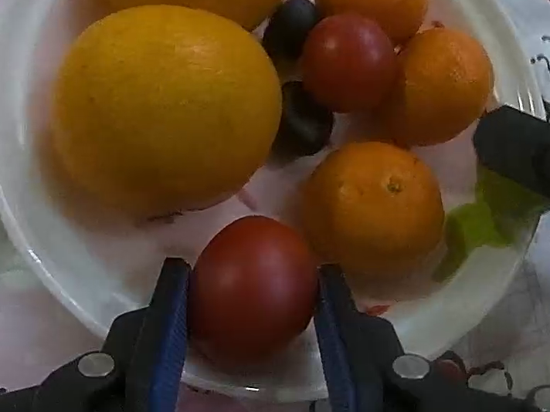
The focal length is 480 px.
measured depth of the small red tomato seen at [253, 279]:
11cm
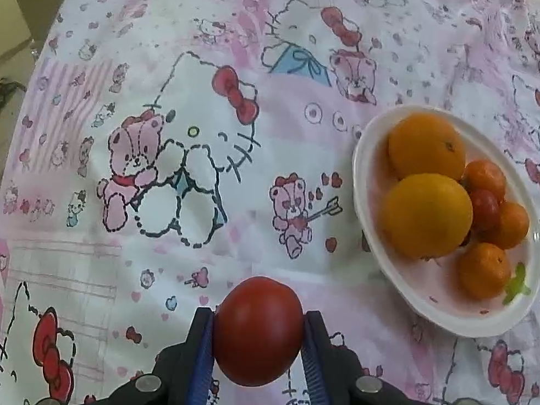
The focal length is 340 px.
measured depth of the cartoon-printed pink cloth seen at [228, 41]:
23cm
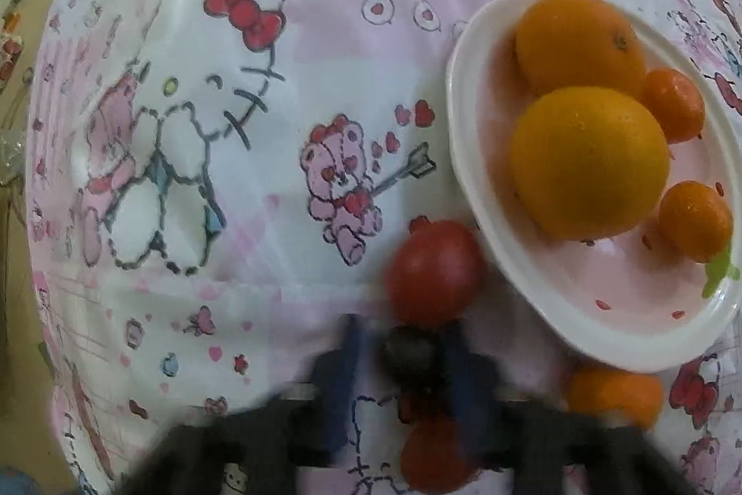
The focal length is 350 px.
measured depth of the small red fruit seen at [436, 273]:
11cm
